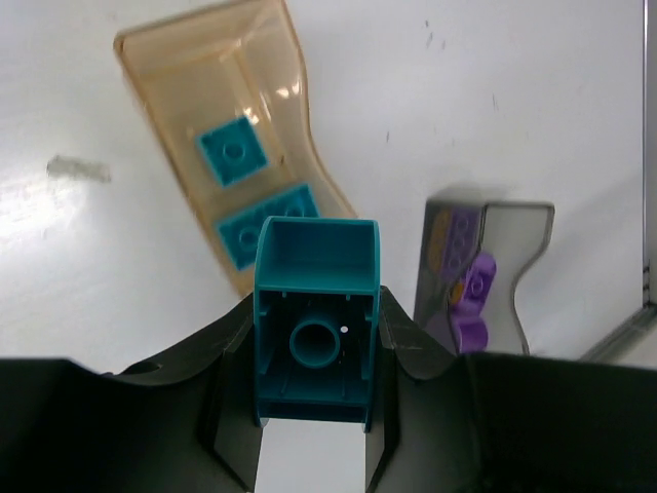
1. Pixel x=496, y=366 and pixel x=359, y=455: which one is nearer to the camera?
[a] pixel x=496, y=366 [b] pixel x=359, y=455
a
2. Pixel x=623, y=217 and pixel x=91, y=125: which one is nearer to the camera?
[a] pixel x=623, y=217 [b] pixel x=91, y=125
b
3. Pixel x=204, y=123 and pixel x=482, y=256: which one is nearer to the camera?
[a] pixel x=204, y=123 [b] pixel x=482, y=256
a
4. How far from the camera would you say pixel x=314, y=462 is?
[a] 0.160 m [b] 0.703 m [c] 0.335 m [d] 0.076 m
c
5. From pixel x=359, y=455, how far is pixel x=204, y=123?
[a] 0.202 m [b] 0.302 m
b
